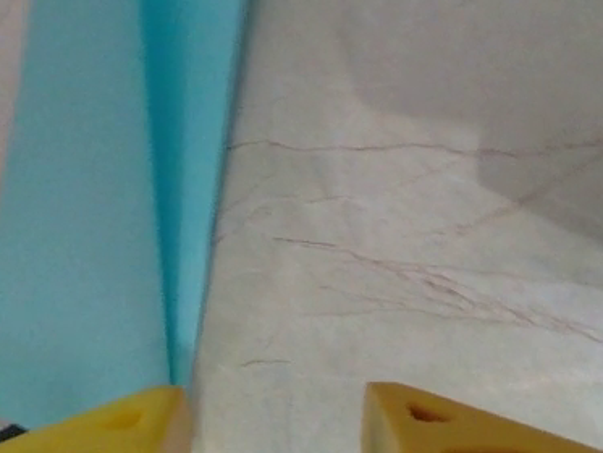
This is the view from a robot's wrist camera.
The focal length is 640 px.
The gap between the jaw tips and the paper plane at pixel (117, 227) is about 0.095 meters.
